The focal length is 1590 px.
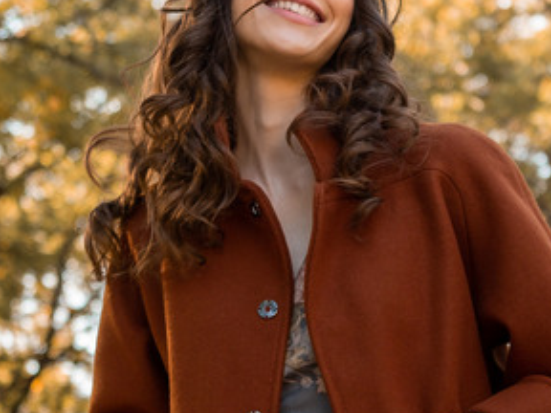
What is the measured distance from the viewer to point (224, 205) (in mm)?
2488

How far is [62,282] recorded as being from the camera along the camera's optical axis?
19863mm

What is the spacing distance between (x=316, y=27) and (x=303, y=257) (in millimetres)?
395

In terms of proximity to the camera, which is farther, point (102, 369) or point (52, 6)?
point (52, 6)

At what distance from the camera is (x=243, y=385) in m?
2.33

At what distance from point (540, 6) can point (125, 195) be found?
11800 mm

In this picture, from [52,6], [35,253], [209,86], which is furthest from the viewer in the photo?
[35,253]

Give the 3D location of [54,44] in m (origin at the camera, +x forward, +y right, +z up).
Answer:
(12.74, -1.77, 1.29)

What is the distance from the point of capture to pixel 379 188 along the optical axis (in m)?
2.40

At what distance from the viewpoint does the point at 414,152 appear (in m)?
2.44

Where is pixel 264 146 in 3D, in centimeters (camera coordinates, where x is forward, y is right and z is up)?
(265, -2, 10)

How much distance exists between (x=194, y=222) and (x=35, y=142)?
13161 mm

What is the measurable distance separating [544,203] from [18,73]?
14.4 ft

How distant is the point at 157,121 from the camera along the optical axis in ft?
8.98

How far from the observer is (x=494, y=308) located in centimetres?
230

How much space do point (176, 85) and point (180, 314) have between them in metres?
0.47

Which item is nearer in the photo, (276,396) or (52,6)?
(276,396)

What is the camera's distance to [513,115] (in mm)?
13430

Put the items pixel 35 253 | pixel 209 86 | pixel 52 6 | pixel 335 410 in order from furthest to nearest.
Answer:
pixel 35 253, pixel 52 6, pixel 209 86, pixel 335 410

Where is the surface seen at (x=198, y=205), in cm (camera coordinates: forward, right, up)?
(250, -12, 0)

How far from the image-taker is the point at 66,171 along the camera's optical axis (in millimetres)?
17060

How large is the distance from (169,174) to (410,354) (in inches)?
22.2
